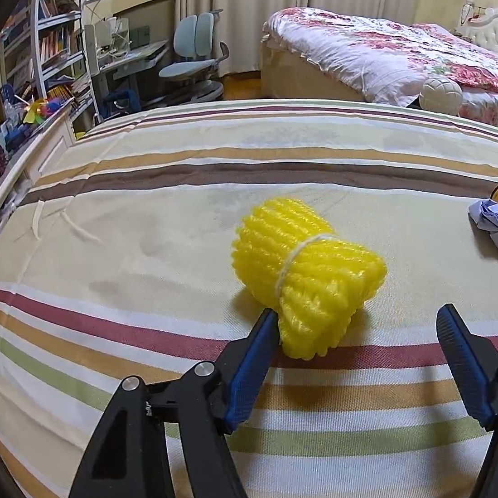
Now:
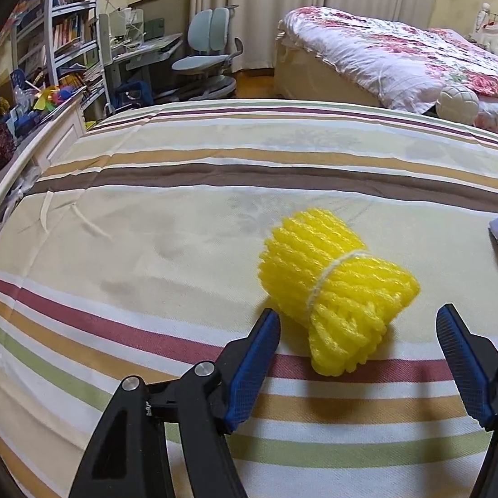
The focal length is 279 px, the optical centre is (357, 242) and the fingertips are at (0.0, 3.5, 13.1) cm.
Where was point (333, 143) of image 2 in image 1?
[311, 138]
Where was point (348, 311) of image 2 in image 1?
[312, 290]
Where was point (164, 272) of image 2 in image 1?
[148, 270]
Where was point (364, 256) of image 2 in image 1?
[330, 238]
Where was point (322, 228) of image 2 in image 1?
[290, 214]
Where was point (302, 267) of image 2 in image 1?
[271, 251]
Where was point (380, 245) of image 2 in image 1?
[357, 234]
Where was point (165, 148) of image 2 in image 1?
[150, 152]
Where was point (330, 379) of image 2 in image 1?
[302, 365]
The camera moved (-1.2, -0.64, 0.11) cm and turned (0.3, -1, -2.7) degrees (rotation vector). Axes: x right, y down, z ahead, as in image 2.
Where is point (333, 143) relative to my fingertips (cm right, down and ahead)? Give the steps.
Same point in image 1: (311, 138)
Lens distortion: too large to triangulate
Estimated depth ≈ 25.4 cm
Right of the camera ≈ -2.3 cm
Down from the camera ≈ -9.5 cm
From the fingertips = (right, down, depth) − fingertips = (-2.3, -9.5, 25.4) − (0.0, 3.5, 13.1) = (-2.3, -13.0, 12.3) cm
Between the fingers? no
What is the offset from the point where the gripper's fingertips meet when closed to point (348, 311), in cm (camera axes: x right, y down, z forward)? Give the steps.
Same point in image 1: (312, 290)
Lens distortion: small
With the camera's turn undone = (312, 290) rotated by (-0.3, 1, 2.7) degrees = (315, 289)
Shift in x = 315 − 348 = -33 px
Pixels from centre = 315 − 357 = -42 px
Depth = (focal length × move right − pixels from centre × move ahead) / shift = (279 × (-1.2) − (-42) × 0.11) / (-33) = (-334.8 − (-4.62)) / (-33) = -330.18 / (-33) = 10.0 cm
Right of the camera = (x − centre x) × depth / focal length = (348 − 357) × 10.0 / 279 = -0.3 cm
Down from the camera = (y − centre y) × depth / focal length = (311 − 242) × 10.0 / 279 = 2.5 cm
From the fingertips = (right, down, depth) − fingertips = (-0.3, 2.5, 10.0) − (0.0, 3.5, 13.1) = (-0.3, -1.0, -3.1) cm
Between the fingers? maybe
